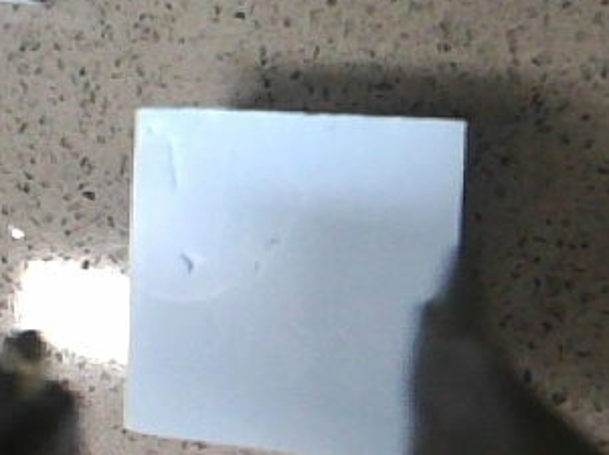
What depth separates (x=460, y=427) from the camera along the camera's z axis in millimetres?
90

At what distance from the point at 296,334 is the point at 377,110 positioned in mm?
73

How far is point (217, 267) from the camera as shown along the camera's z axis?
0.582ft

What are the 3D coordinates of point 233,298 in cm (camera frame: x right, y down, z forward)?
(-1.3, 1.2, 17.7)

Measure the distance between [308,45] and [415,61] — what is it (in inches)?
0.98

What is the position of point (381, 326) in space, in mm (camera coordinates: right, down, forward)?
(13, 17, 173)

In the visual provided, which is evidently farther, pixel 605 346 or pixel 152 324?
pixel 605 346

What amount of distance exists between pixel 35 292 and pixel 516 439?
181 millimetres

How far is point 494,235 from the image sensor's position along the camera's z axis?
0.749ft

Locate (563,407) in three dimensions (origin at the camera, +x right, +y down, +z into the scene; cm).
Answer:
(5.6, 3.8, 22.9)

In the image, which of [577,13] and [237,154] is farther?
[577,13]

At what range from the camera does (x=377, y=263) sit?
0.568 feet

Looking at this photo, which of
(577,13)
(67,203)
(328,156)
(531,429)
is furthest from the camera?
(67,203)

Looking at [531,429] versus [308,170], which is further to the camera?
[308,170]

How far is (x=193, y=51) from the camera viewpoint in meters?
0.236

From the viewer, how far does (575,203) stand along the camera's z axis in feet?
0.740

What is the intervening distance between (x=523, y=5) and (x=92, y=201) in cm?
11.1

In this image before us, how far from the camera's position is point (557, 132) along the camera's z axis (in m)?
0.225

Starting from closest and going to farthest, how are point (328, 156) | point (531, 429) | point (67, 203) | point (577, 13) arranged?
point (531, 429) < point (328, 156) < point (577, 13) < point (67, 203)

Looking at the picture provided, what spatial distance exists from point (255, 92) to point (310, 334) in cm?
7.8

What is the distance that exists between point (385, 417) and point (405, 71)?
14.7 centimetres

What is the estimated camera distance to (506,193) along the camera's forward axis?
0.746 feet

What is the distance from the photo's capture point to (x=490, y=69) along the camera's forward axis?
22.6 centimetres
